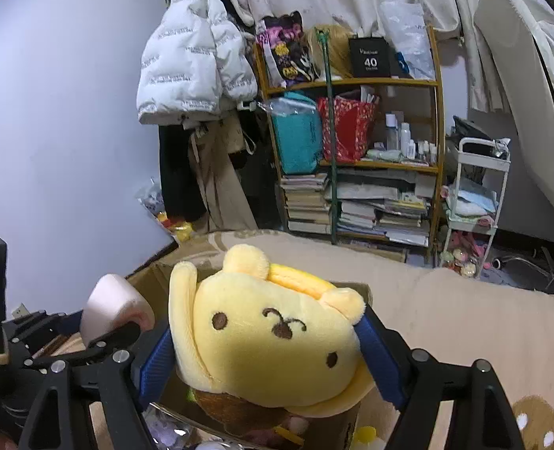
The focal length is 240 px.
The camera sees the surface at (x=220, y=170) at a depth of 104.7cm.
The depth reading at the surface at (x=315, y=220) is 108.4cm.
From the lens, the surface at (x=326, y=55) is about 72.7cm away.
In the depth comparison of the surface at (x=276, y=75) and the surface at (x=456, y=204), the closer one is the surface at (x=456, y=204).
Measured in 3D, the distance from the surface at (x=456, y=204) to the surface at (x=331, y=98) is 56.2cm.
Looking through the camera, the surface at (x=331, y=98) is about 78.2cm away.
